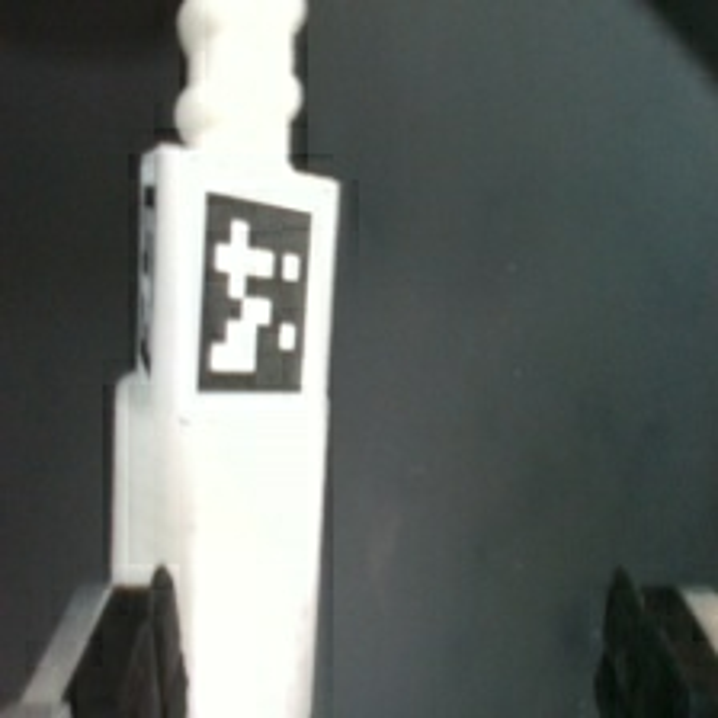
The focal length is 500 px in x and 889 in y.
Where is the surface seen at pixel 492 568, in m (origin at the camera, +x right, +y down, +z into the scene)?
(0.036, 0.034, 0.144)

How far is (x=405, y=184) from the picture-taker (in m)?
0.13

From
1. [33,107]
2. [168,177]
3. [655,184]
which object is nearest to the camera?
[168,177]

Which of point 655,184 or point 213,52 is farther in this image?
point 655,184

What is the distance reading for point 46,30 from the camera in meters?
0.12

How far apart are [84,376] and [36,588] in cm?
3.3

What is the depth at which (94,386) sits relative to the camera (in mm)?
126

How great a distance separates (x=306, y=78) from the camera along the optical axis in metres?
0.13

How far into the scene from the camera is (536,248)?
137 millimetres

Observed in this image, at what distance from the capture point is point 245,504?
0.310ft

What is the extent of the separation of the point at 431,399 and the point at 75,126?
0.314ft

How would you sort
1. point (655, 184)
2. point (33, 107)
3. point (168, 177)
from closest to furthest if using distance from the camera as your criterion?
point (168, 177) → point (33, 107) → point (655, 184)

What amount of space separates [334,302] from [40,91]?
75mm

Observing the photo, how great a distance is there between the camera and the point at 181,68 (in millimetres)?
122

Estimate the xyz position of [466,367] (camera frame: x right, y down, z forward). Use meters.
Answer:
(0.028, 0.002, 0.138)

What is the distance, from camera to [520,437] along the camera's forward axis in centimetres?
14.2

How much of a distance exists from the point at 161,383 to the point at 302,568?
34 mm

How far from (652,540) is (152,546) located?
5.41 inches

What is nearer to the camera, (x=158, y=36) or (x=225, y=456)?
(x=225, y=456)

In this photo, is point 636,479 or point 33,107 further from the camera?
point 636,479

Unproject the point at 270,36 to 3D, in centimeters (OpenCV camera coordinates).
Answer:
(-1.9, -3.6, 10.2)

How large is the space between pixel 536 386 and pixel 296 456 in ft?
0.24

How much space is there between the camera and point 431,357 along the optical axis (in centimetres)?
13.6
